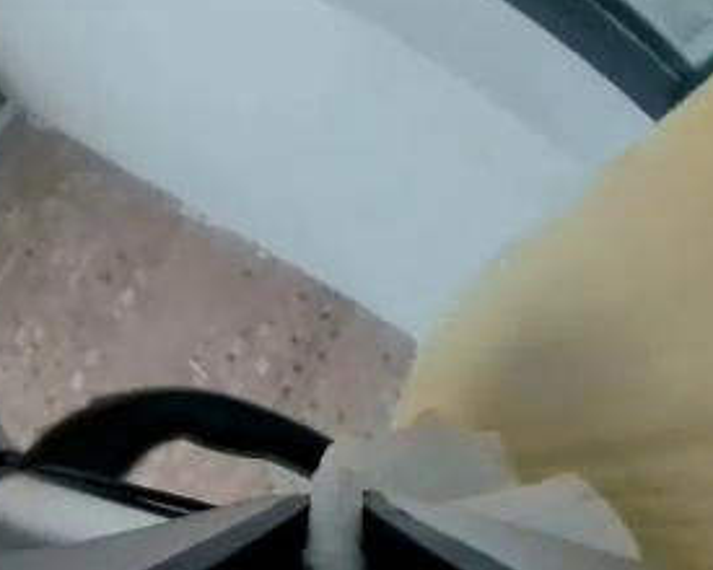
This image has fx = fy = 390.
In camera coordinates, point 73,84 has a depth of 0.985m.
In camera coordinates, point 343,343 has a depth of 1.506m.
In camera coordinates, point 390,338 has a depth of 1.549m.
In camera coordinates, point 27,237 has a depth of 1.304m.
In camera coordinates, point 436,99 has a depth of 0.538m.
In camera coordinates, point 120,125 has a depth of 1.109m.
